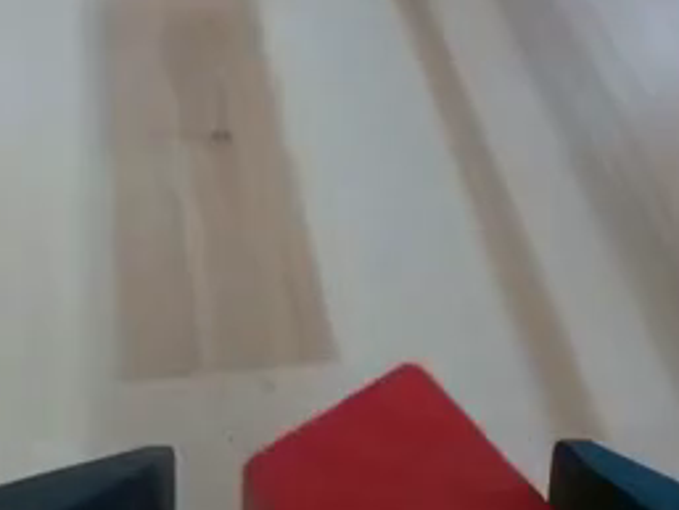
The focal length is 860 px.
Depth estimate for the point at (x=587, y=170), please.
1: 3.9in 2: 7.5in
Answer: 2: 7.5in
How far is the point at (x=426, y=46) away from the point at (x=418, y=379)?
1: 4.8in 2: 3.3in
Answer: 1: 4.8in
Seen from the camera, which is farther off, the point at (x=437, y=284) or the point at (x=500, y=474)?
1: the point at (x=437, y=284) 2: the point at (x=500, y=474)
Answer: 1: the point at (x=437, y=284)
The point at (x=667, y=387) closer than the point at (x=426, y=46)?
1: Yes 2: No
Answer: 1: Yes
